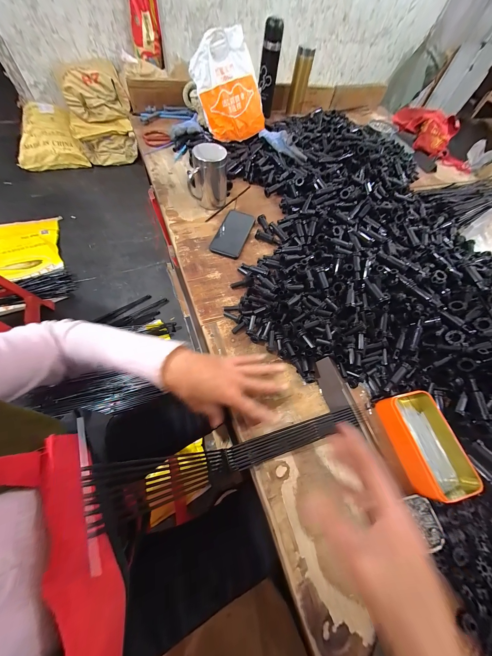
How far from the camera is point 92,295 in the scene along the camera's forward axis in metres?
1.236

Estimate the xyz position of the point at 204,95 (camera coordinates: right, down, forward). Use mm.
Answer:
(-119, -670, 628)

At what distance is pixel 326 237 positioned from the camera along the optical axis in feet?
1.642

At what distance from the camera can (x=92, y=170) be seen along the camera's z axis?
1.719 m

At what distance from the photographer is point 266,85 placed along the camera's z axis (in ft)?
2.545

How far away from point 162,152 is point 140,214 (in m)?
0.862

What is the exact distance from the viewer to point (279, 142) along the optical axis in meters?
0.688

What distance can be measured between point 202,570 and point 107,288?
133.4cm

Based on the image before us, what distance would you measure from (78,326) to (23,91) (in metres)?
2.602

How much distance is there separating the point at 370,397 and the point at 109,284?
140.8 cm

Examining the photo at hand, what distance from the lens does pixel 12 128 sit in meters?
1.672

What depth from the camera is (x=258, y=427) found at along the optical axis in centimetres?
35.7

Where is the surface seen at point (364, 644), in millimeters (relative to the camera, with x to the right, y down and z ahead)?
(140, 373, 257)

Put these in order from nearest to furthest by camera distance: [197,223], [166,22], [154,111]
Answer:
[197,223] → [154,111] → [166,22]

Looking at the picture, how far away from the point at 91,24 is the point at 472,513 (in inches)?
117.91

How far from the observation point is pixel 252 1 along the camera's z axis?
1563mm

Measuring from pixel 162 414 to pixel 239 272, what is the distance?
0.336m

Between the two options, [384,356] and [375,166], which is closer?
[384,356]

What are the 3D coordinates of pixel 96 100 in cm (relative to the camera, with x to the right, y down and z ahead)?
(-98.4, -149.7, 143.5)

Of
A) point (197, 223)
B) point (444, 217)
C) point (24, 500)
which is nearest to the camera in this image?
point (24, 500)

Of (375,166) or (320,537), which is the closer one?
(320,537)

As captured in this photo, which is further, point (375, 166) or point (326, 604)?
point (375, 166)

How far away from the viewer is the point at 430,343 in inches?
16.02
